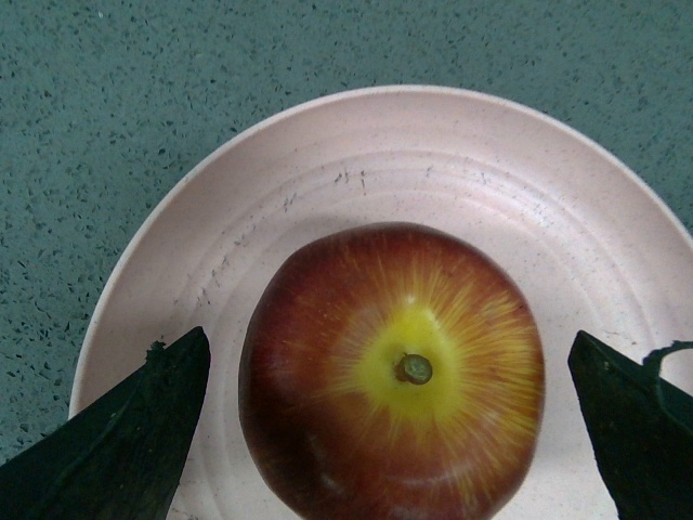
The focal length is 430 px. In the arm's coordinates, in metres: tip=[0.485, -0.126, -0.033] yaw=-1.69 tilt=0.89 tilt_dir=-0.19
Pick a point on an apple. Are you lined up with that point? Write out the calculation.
Apple: at (391, 376)
Spot straight below the gripper: (389, 345)
Offset right in the image ≈ -0.002 m
Offset up in the image ≈ -0.009 m
Image right, in the arm's axes = (cos(yaw), sin(yaw)) = (cos(-1.69), sin(-1.69)) = (-0.119, -0.993)
Image up, in the arm's axes = (-sin(yaw), cos(yaw)) = (0.993, -0.119)
Move = offset right × image right + offset up × image up = -0.002 × (-0.119, -0.993) + (-0.009) × (0.993, -0.119) = (-0.009, 0.003) m
Goal = tip + move = (0.485, -0.126) + (-0.009, 0.003) = (0.476, -0.123) m
Length of the move = √((-0.009)² + 0.003²) = 0.009 m
Lined up (within 0.02 m)? 0.009 < 0.02, so yes
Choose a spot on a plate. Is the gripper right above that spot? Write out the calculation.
Plate: at (472, 165)
Spot straight below the gripper: (389, 345)
Offset right in the image ≈ 0.045 m
Offset up in the image ≈ 0.081 m
Image right, in the arm's axes = (cos(yaw), sin(yaw)) = (cos(-1.69), sin(-1.69)) = (-0.119, -0.993)
Image up, in the arm's axes = (-sin(yaw), cos(yaw)) = (0.993, -0.119)
Move = offset right × image right + offset up × image up = 0.045 × (-0.119, -0.993) + 0.081 × (0.993, -0.119) = (0.075, -0.054) m
Goal = tip + move = (0.485, -0.126) + (0.075, -0.054) = (0.560, -0.180) m
Length of the move = √(0.075² + (-0.054)²) = 0.092 m
Lined up (within 0.02 m)? 0.092 ≥ 0.02, so no
